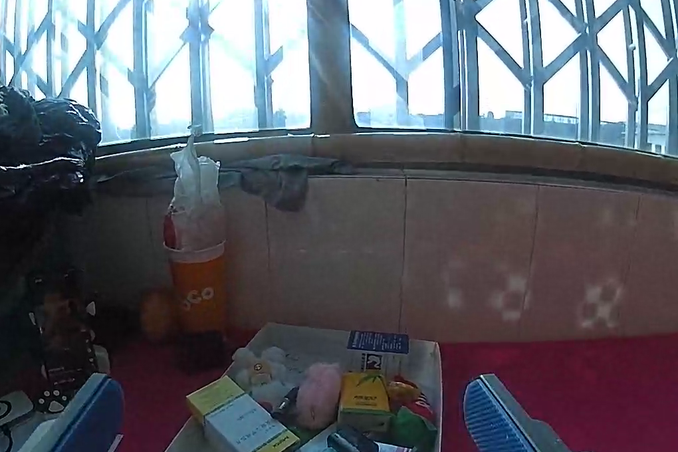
> Determine which object is narrower in real life: the orange cup or the pink plush.
The pink plush
> Toward the pink plush: must the orange cup shift left or right in the frame?
Right
> is the pink plush down or up from the orange cup in the photo? one word answer
Down
